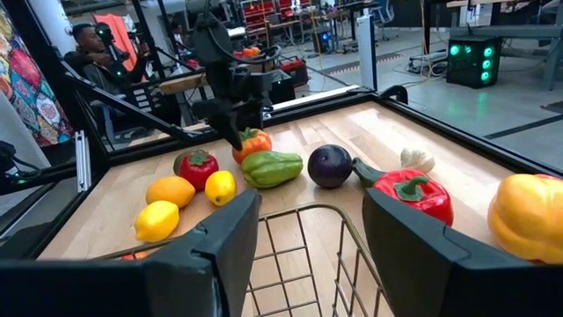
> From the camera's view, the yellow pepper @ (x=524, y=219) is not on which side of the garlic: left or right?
Left.
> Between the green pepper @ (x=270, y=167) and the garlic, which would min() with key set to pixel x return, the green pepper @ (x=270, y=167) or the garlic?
The green pepper.
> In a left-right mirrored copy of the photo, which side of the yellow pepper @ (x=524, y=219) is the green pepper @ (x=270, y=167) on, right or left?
Right.
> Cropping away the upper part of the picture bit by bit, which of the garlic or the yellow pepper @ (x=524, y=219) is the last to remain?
The yellow pepper.
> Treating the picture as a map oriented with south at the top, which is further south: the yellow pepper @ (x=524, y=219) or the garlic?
The garlic.
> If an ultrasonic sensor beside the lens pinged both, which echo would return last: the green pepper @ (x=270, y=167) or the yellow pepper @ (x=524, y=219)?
The green pepper.
